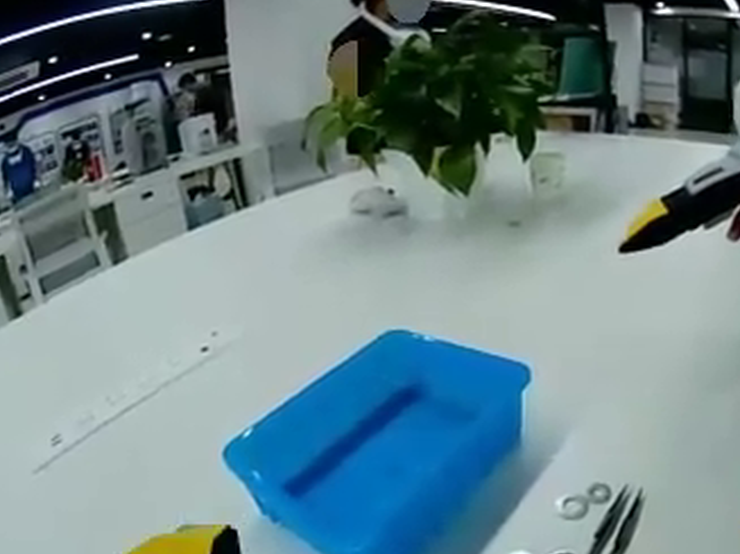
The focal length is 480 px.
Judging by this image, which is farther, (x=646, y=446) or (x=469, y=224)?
(x=469, y=224)

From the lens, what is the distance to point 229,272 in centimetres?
73.1

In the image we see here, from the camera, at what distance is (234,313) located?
587 mm

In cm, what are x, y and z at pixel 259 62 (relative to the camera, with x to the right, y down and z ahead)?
(-100.0, -175.1, 362.6)

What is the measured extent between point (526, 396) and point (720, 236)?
47.3 centimetres

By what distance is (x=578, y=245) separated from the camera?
1.963 ft

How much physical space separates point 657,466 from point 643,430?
0.120ft

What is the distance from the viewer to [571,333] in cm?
40.6

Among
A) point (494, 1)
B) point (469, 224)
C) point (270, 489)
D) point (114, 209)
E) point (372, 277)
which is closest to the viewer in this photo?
point (270, 489)

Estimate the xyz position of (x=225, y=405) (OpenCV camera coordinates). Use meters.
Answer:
(-0.134, 0.110, 0.405)

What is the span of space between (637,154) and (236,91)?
3512mm

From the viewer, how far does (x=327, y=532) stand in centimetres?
20.0

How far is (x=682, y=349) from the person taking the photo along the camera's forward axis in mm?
346

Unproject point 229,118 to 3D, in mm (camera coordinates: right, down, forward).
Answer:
(-1383, -1474, 4237)

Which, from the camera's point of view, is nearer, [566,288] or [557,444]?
[557,444]

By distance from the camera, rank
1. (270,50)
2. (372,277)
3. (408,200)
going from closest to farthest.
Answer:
(372,277) < (408,200) < (270,50)

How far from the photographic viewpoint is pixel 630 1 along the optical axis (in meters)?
4.572

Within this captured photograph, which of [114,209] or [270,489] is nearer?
[270,489]

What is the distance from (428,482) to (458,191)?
0.528 meters

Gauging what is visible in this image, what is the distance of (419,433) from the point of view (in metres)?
0.323

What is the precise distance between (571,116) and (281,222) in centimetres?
249.6

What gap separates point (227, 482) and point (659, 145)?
61.84 inches

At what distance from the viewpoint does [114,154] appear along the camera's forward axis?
4.212m
